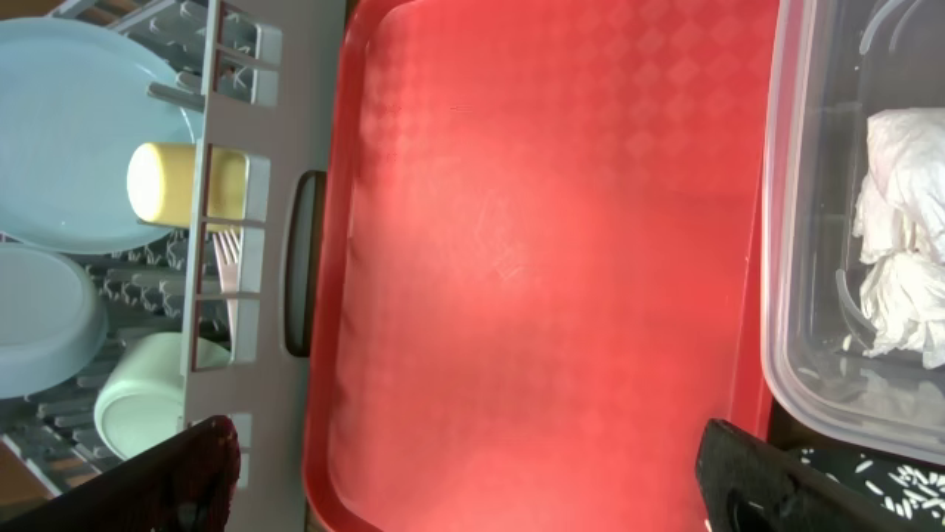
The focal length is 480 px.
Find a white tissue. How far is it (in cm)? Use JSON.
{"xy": [904, 285], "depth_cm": 16.8}
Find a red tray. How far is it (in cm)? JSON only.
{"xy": [536, 349], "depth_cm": 27.8}
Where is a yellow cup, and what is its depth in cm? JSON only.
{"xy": [163, 160], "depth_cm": 32.4}
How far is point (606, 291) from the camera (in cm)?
25.6
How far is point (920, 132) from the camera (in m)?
0.16
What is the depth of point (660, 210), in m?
0.24
